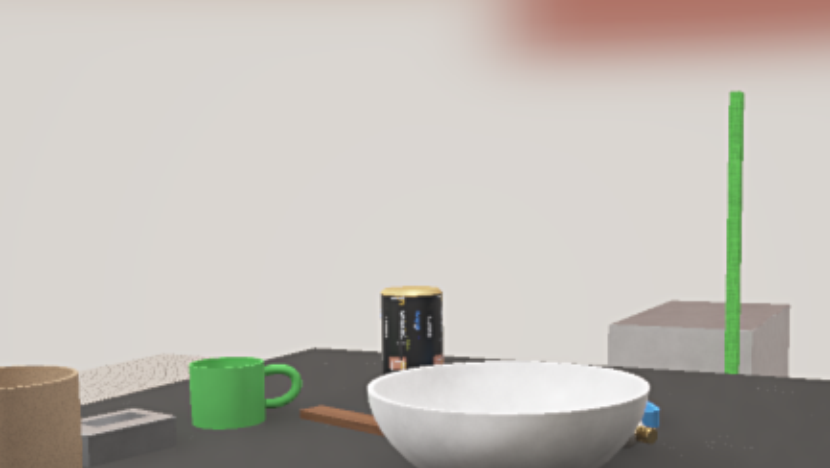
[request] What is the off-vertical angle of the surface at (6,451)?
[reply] ~1°
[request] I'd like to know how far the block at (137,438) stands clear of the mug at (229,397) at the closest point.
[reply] ~5.8 centimetres
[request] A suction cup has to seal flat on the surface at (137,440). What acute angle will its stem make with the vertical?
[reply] ~90°
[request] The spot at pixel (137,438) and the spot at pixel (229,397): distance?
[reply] ~11.4 centimetres
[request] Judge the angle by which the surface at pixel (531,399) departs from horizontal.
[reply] ~59°
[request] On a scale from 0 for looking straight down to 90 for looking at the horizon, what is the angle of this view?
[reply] ~88°
